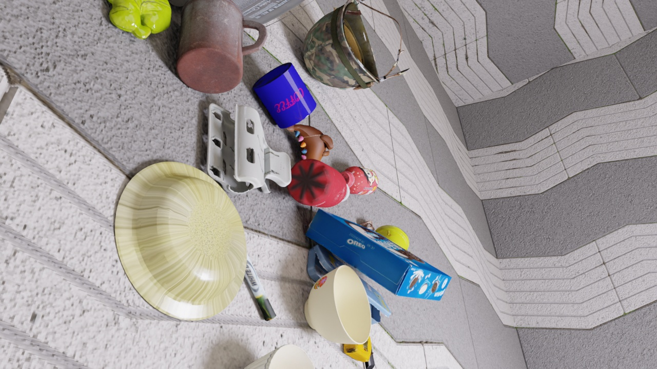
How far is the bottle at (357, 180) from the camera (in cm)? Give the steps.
Edges: (345, 179), (378, 179)
Real size parallel to the image plane ~ 7.3 cm
Size in the image = 378 - 345 = 33 px
Focal length ~ 470 px
Distance = focal length * real size / size in the image = 470 * 7.3 / 33 = 104.0 cm
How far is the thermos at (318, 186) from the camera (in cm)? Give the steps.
Edges: (287, 188), (349, 188)
Real size parallel to the image plane ~ 10.9 cm
Size in the image = 349 - 287 = 62 px
Distance = focal length * real size / size in the image = 470 * 10.9 / 62 = 82.6 cm
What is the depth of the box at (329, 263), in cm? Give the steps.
Edges: (308, 251), (390, 315)
Real size parallel to the image plane ~ 18.4 cm
Size in the image = sqrt((390 - 308)**2 + (315 - 251)**2) = 104 px
Distance = focal length * real size / size in the image = 470 * 18.4 / 104 = 83.2 cm
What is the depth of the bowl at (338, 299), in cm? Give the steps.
Edges: (342, 265), (342, 344)
Real size parallel to the image plane ~ 12.1 cm
Size in the image = 344 - 265 = 79 px
Distance = focal length * real size / size in the image = 470 * 12.1 / 79 = 72.0 cm
